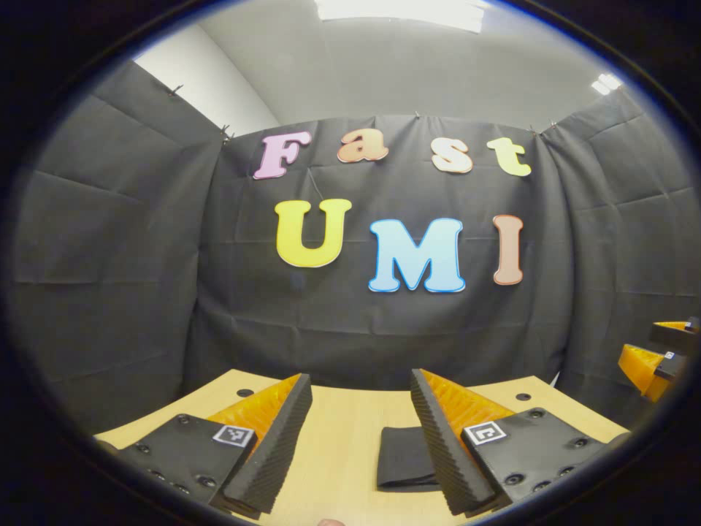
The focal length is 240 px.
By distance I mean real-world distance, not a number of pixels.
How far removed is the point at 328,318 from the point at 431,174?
3.077ft

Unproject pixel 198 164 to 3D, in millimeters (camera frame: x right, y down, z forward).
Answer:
(-1015, -744, 1188)

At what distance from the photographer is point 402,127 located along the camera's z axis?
1160 millimetres

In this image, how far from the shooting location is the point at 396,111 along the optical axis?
2182 mm

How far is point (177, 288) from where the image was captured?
3.485 ft

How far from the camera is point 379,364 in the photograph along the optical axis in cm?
88.5

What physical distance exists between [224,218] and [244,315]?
0.65 m

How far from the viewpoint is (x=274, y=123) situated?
249.6cm

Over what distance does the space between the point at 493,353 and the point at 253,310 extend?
3.764ft

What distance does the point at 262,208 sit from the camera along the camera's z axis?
1.18m

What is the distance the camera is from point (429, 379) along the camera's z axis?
0.14 m

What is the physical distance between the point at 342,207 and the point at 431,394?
1.05 metres

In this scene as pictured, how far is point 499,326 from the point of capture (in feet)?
2.76

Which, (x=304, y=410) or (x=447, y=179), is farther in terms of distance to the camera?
(x=447, y=179)

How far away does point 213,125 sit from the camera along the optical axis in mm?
1252

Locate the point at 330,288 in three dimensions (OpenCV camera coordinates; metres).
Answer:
(-0.088, 0.128, 1.007)

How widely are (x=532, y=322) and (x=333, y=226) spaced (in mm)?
1087

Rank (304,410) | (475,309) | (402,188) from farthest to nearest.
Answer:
(402,188), (475,309), (304,410)

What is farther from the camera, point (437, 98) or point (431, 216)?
point (437, 98)

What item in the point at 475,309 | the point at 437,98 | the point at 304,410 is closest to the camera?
the point at 304,410

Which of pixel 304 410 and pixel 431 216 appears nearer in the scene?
pixel 304 410

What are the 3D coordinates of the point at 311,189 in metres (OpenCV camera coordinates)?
(-0.205, -0.432, 1.147)

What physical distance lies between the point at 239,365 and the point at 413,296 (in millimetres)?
968
